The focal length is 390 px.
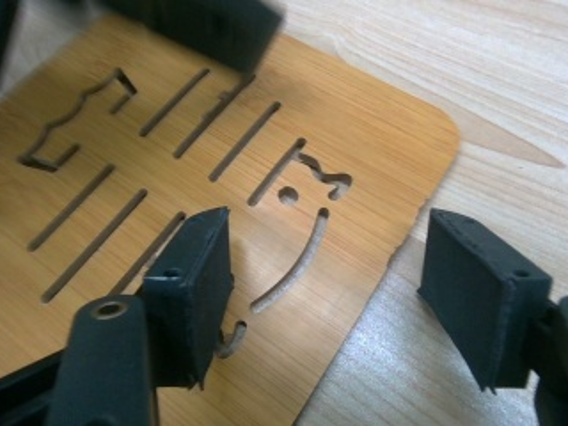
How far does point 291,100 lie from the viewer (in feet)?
0.439

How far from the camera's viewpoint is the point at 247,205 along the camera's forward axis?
11.9 cm

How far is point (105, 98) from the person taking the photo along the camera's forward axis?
14.2 centimetres

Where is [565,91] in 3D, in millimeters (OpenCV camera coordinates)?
(99, -43, 131)

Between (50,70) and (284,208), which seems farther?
(50,70)

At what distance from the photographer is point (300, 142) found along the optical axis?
128 millimetres

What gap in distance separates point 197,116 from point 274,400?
9.4cm

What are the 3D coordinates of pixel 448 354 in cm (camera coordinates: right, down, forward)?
(4.3, 3.7, 9.9)

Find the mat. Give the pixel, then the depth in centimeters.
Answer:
(187, 178), 12.5 centimeters

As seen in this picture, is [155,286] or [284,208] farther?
[284,208]

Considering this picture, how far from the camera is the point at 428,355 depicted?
9.9cm

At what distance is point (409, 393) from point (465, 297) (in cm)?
3.4

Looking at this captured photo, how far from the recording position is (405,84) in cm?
13.7

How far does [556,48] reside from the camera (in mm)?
140

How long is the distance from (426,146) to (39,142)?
0.430 feet

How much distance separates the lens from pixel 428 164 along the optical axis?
0.119m

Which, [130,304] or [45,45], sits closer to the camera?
[130,304]
